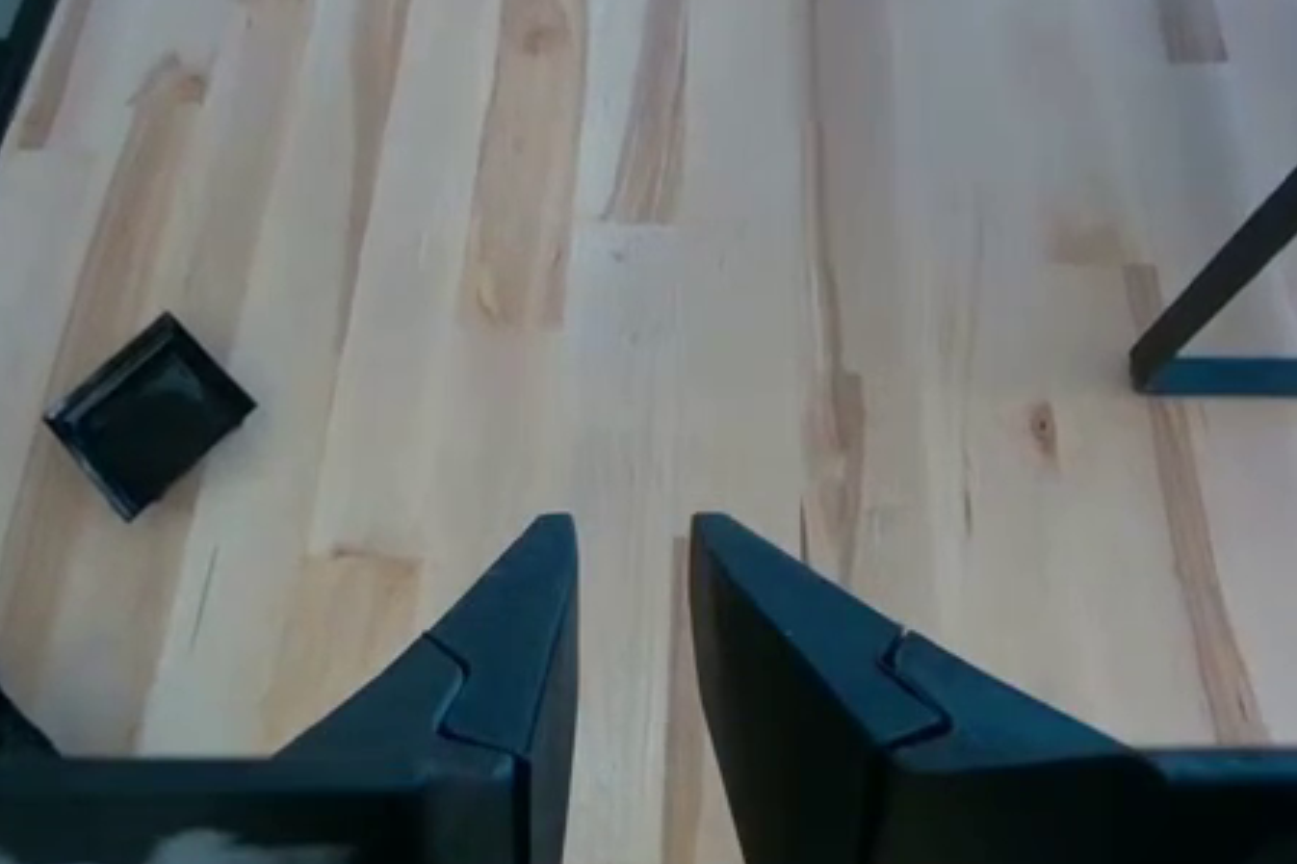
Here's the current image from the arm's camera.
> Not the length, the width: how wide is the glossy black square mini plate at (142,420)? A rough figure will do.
6 centimetres
